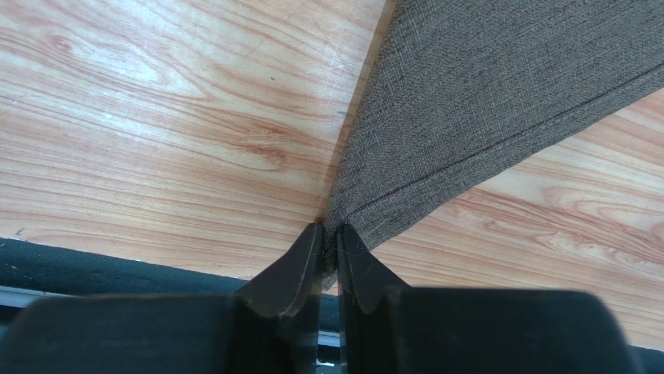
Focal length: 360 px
Report the depth value at the spot at (65, 100). [cm] Roughly 11.6 cm from the viewpoint.
So how far away from us is the cloth @ (498, 74) in this picture? [cm] Around 13.6 cm.
Is the gap between the camera and the spot at (210, 21) smaller than 20 cm? True or false? true
depth of the spot at (378, 219)
[cm] It's roughly 15.2 cm from the lens.
which of the spot at (423, 120) and the spot at (454, 230) does the camera see from farther away The spot at (454, 230) is the farther one.
